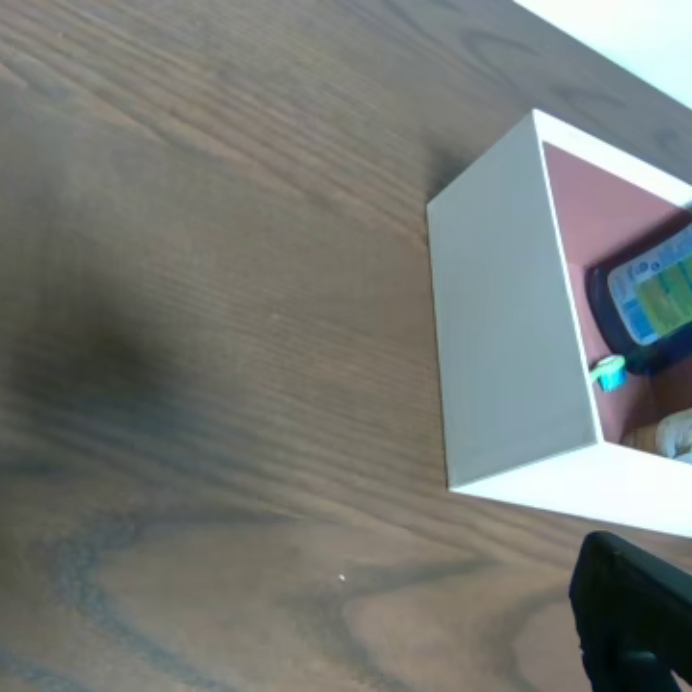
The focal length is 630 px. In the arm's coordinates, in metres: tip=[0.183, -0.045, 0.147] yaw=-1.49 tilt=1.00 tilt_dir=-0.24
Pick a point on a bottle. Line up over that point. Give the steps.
Bottle: at (677, 291)
Where the gripper would land: (63, 618)
Offset right in the image: about 0.322 m
Offset up in the image: about 0.189 m
Image right, in the arm's axes = (cos(yaw), sin(yaw)) = (cos(-1.49), sin(-1.49)) = (0.081, -0.997)
Image up, in the arm's axes = (-sin(yaw), cos(yaw)) = (0.997, 0.081)
Move = offset right * image right + offset up * image up = 0.322 * (0.081, -0.997) + 0.189 * (0.997, 0.081) = (0.215, -0.306) m
Target = tip + move = (0.183, -0.045) + (0.215, -0.306) = (0.398, -0.351) m
Length of the move = sqrt(0.215^2 + (-0.306)^2) = 0.374 m
Lined up already (within 0.02 m)? 0.374 >= 0.02, so no
